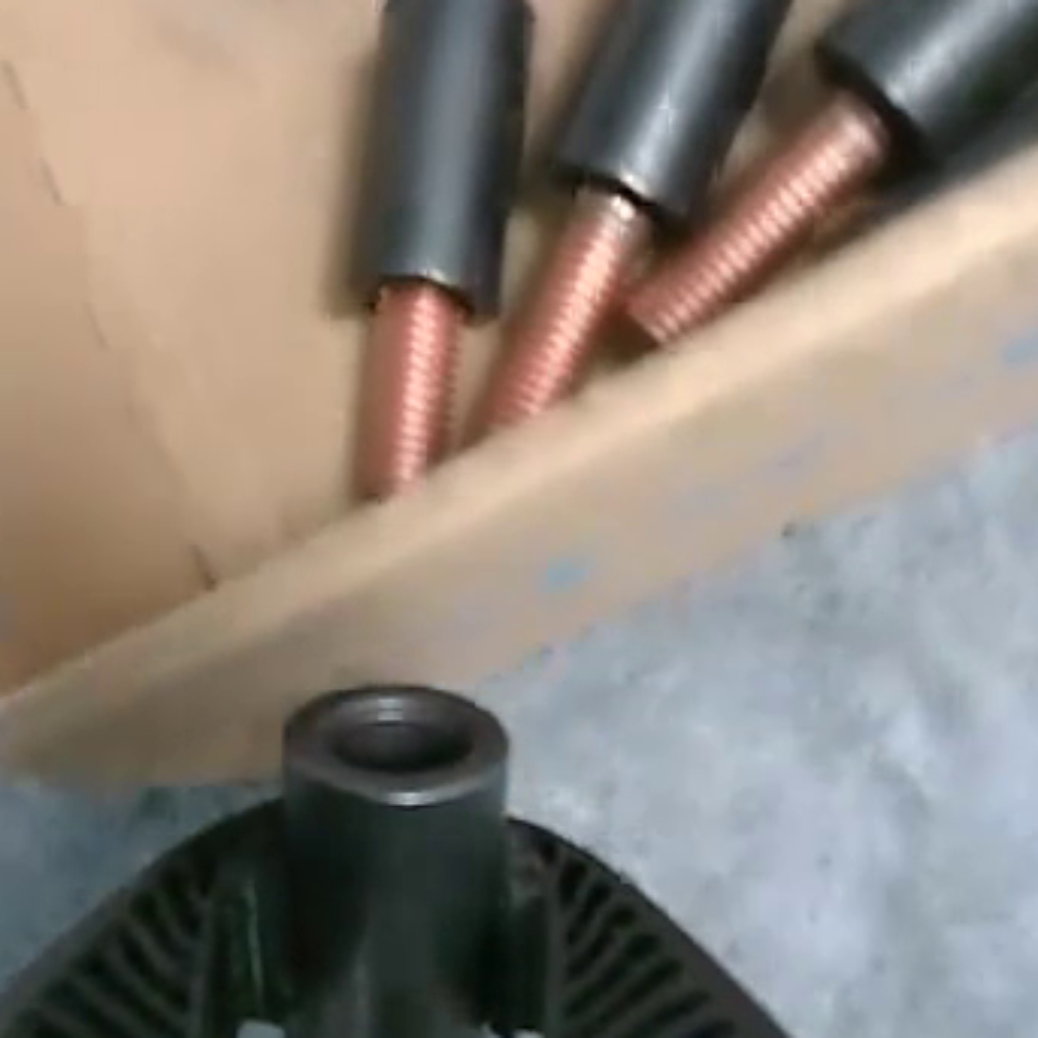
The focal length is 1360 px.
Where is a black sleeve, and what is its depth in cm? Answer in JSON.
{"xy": [382, 897], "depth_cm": 10.8}
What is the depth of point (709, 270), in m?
0.141
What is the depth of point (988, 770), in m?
0.134
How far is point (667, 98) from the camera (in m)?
0.141
